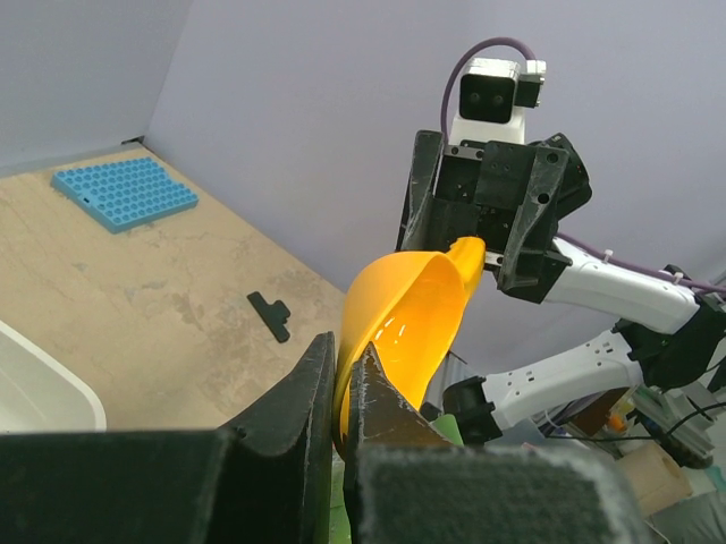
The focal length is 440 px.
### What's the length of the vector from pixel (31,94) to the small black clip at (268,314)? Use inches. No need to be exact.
18 in

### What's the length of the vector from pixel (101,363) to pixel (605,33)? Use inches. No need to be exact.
32 in

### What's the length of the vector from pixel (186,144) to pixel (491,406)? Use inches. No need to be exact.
30 in

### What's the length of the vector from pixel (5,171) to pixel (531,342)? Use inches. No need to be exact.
37 in

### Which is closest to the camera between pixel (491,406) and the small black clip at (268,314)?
Pixel (491,406)

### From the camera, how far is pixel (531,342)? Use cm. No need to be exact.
89 cm

